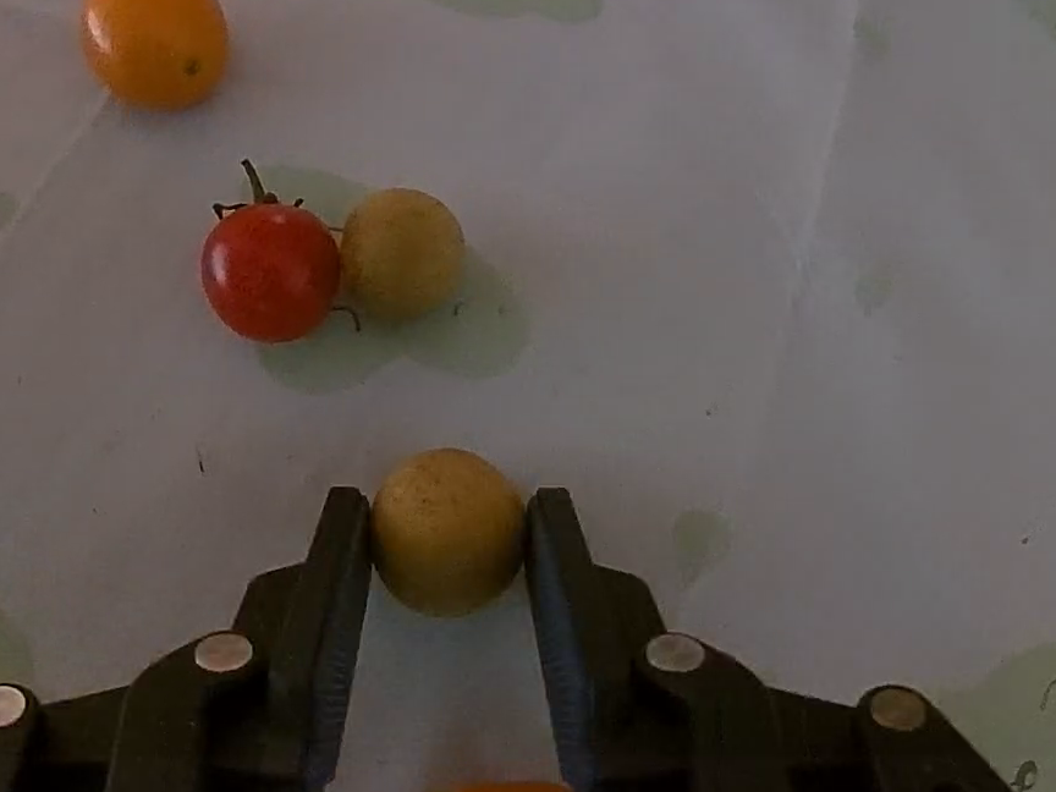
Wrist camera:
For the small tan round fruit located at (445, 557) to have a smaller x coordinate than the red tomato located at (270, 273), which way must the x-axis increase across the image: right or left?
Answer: Left.
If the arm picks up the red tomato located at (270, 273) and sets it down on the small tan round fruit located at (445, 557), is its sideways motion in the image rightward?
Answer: Yes.
